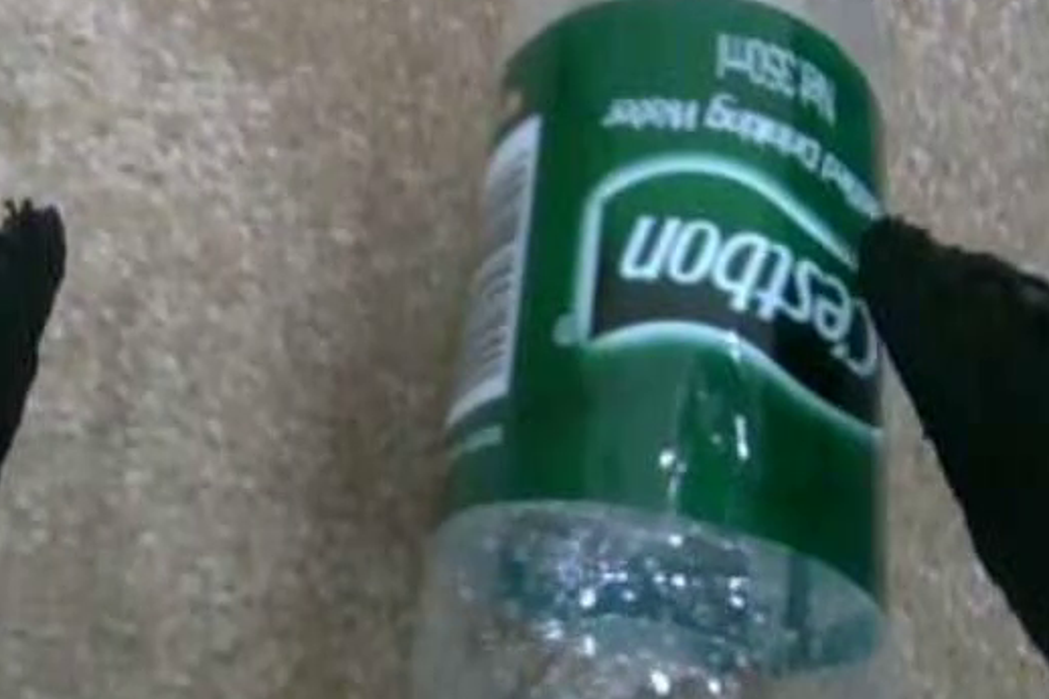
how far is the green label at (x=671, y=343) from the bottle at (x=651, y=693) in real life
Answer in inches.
1.2 inches
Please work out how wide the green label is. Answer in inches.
1.9 inches
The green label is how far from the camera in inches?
4.5 inches
